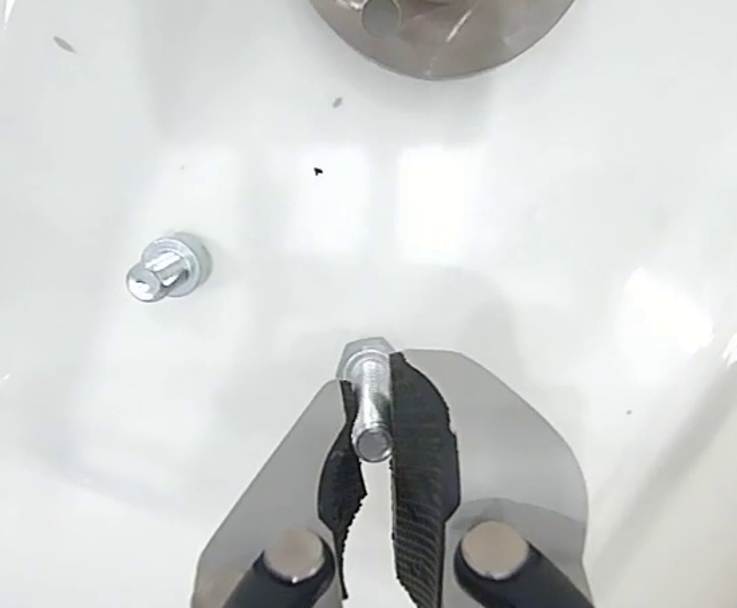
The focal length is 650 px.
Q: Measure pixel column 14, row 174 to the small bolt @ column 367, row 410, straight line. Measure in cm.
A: 8.8 cm.
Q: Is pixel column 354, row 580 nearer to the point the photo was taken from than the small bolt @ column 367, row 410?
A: No.
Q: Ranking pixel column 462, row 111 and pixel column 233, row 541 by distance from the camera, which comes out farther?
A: Pixel column 462, row 111.
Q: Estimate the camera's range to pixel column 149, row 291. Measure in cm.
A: 12.7 cm.
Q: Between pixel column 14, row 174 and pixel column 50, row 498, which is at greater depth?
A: Pixel column 50, row 498.
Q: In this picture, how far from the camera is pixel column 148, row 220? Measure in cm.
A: 14.4 cm.
